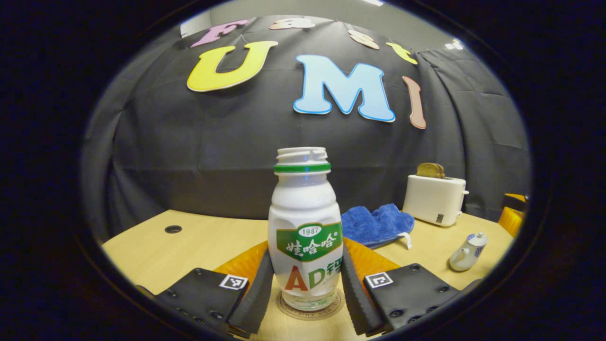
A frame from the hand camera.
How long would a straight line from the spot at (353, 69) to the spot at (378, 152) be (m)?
0.384 metres
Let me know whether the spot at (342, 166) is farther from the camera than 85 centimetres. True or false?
False
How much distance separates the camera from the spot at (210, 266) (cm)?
19.3 centimetres
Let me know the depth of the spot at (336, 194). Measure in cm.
47.4 centimetres
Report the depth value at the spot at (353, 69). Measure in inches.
16.9 inches
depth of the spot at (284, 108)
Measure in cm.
42.3 centimetres
